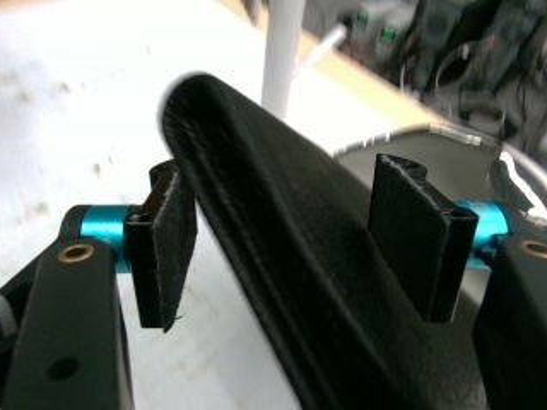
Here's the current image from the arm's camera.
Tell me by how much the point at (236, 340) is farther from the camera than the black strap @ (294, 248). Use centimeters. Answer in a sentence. It's 14.0 cm deeper.
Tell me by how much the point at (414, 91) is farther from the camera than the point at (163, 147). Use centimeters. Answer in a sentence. It's 122.3 cm deeper.
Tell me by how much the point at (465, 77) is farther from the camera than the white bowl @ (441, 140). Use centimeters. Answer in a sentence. It's 132.3 cm deeper.
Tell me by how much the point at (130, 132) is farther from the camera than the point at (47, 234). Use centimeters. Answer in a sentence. It's 6.9 cm deeper.
